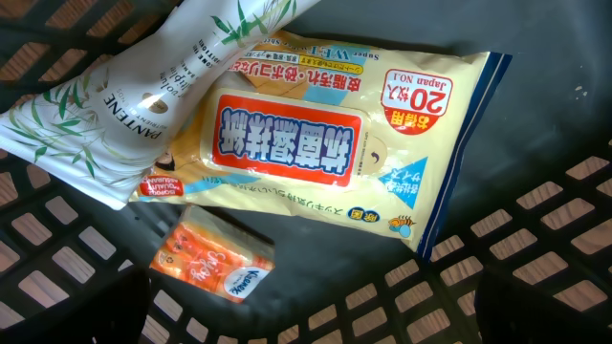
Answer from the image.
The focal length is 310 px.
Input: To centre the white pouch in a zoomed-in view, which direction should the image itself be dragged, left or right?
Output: right
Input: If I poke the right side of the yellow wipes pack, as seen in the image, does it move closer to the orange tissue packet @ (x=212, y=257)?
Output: yes
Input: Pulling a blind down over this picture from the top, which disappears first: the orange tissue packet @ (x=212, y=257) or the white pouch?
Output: the white pouch
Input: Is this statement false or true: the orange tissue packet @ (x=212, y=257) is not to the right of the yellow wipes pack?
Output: true
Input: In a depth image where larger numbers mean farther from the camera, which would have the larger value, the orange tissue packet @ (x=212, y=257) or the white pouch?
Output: the orange tissue packet
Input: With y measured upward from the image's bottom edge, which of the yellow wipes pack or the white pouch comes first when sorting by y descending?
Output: the white pouch
